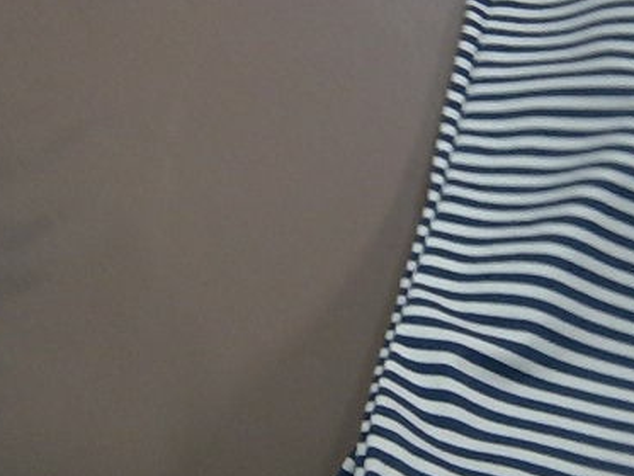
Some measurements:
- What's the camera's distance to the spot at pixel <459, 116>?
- 258mm, roughly.
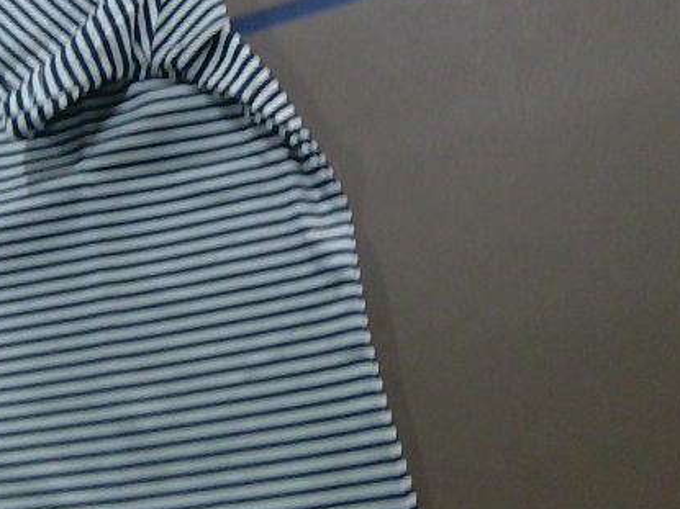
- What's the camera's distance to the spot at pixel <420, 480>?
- 283mm, roughly.
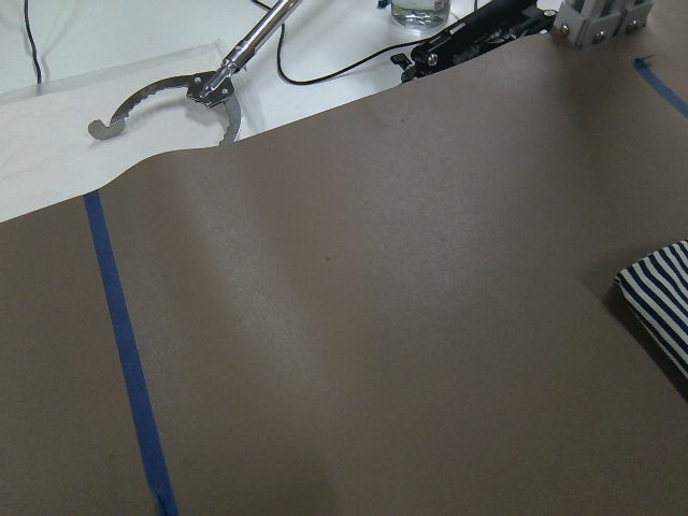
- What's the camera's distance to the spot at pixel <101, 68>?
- 566mm, roughly.
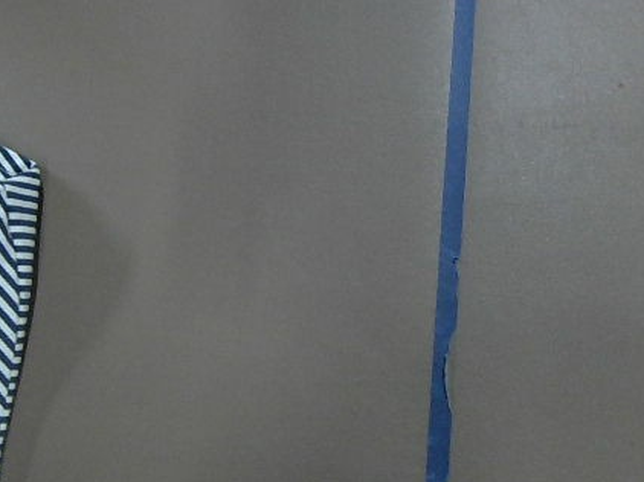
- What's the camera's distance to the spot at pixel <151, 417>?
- 333mm, roughly.
